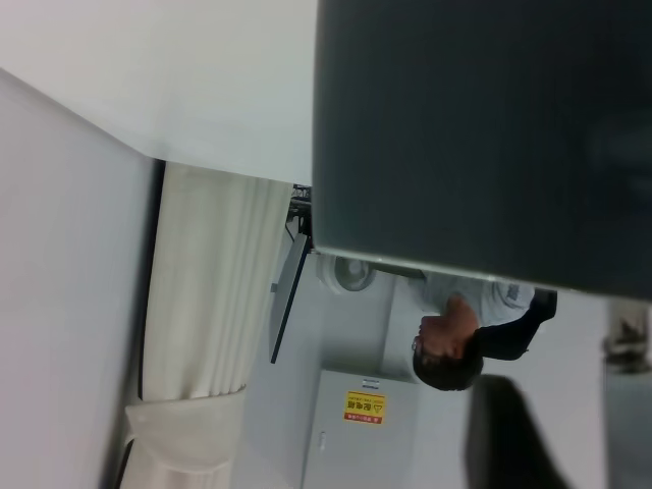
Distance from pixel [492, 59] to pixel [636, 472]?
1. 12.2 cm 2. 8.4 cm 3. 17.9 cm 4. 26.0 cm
2
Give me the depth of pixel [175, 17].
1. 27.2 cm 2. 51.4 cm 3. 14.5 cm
1
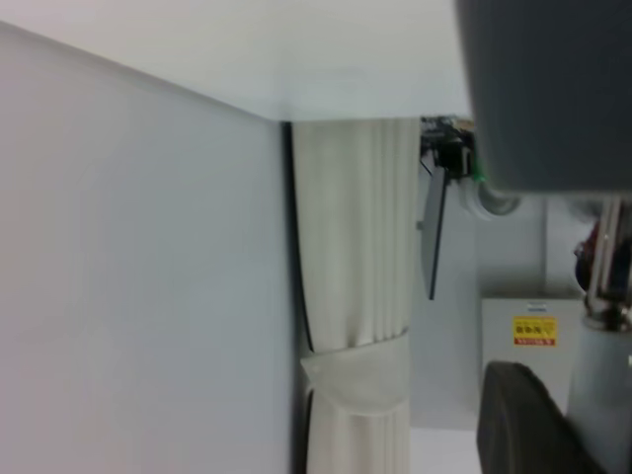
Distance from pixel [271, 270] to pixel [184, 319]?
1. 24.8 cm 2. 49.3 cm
1
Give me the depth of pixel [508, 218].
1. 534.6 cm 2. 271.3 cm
2
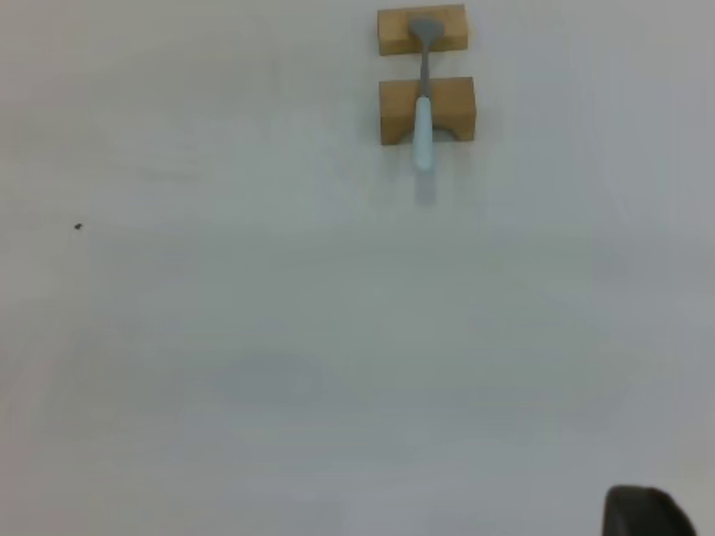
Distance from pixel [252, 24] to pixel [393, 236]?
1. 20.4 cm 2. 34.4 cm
1
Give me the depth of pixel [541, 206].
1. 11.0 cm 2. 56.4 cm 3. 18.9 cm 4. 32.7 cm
2
